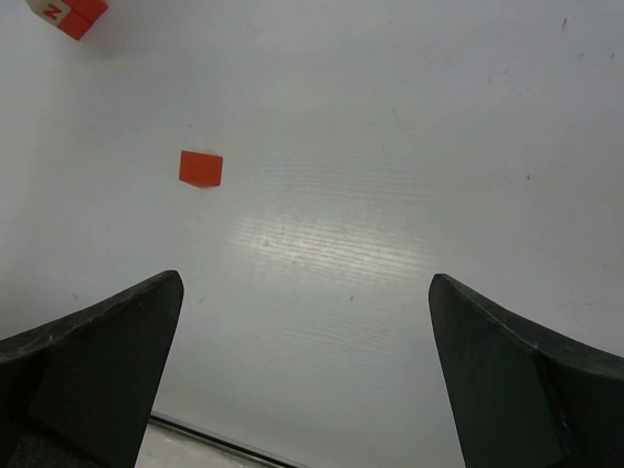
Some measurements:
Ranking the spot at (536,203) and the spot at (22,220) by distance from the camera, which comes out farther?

spot at (22,220)

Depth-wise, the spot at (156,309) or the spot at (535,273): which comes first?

spot at (156,309)

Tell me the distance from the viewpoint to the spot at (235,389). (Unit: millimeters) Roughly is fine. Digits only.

377

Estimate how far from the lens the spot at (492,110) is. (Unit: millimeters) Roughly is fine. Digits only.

327

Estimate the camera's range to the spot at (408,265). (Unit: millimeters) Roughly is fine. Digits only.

335

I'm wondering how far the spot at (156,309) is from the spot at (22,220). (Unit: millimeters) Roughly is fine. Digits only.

492

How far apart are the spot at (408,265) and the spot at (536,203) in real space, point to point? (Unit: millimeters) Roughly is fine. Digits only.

102

